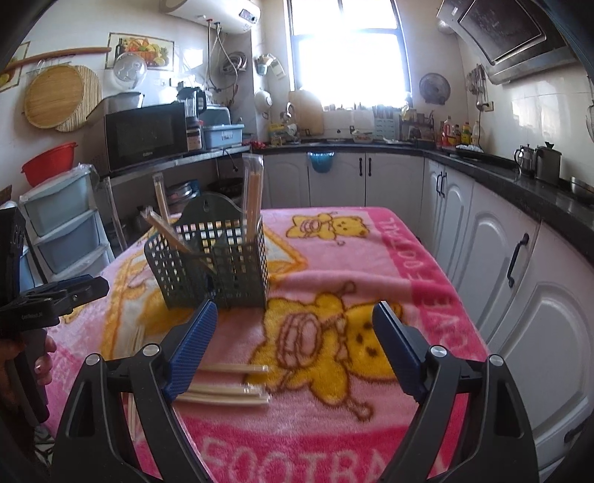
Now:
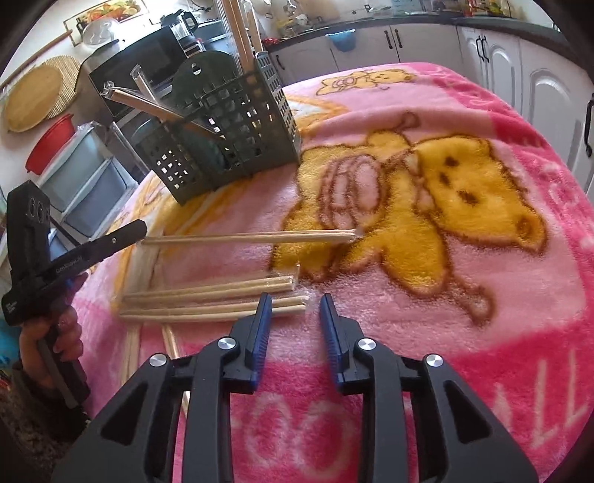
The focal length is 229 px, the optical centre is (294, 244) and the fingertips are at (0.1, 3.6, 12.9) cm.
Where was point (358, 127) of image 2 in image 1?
[312, 287]
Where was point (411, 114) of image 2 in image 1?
[352, 283]
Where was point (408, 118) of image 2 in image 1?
[349, 286]
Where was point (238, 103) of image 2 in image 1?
[235, 259]
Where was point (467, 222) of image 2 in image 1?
[366, 368]
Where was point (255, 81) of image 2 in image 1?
[252, 250]
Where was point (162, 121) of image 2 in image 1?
[176, 247]
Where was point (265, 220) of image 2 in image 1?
[240, 347]
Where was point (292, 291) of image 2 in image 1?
[259, 396]
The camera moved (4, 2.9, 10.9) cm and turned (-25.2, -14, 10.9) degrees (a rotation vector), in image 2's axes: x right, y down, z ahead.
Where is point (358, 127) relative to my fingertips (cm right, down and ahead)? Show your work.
In image 1: (312, 287)
Lens distortion: too large to triangulate
Depth ≈ 22.3 cm
Right of the camera ≈ 7.0 cm
Down from the camera ≈ -13.0 cm
Offset = (right, down, depth) - fingertips = (7.0, -13.0, 22.3) - (0.1, 3.6, 12.9) = (6.9, -16.6, 9.4) cm
Would the fingertips close on that exact spot? no
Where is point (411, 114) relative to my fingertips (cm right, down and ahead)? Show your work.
In image 1: (352, 283)
Lens distortion: too large to triangulate
Depth ≈ 19.5 cm
Right of the camera ≈ 12.7 cm
Down from the camera ≈ -14.2 cm
Offset = (right, down, depth) - fingertips = (12.7, -14.2, 19.5) - (0.1, 3.6, 12.9) = (12.6, -17.8, 6.6) cm
Would the fingertips close on that exact spot? no
